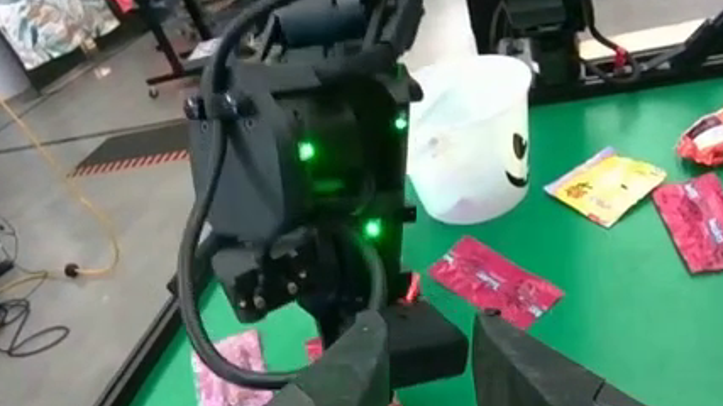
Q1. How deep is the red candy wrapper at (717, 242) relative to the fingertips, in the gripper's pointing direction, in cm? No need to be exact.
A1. ~30 centimetres

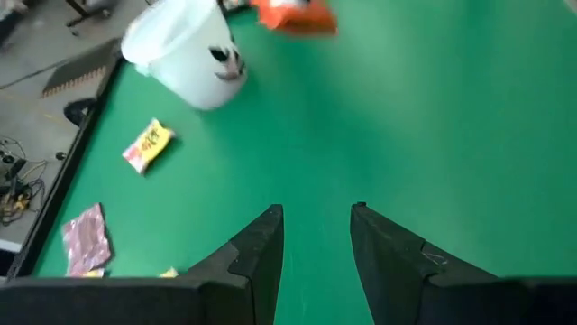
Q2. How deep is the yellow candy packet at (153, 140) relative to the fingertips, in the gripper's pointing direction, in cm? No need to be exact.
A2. ~33 centimetres

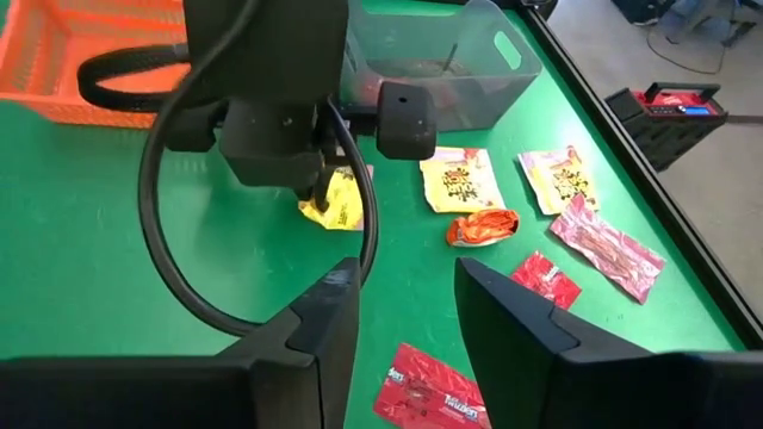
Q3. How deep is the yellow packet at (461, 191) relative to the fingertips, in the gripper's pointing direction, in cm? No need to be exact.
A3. ~27 centimetres

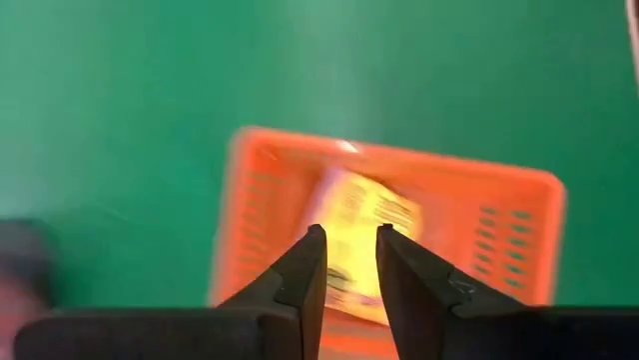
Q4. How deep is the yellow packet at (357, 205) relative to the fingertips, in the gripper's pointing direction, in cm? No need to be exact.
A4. ~8 centimetres

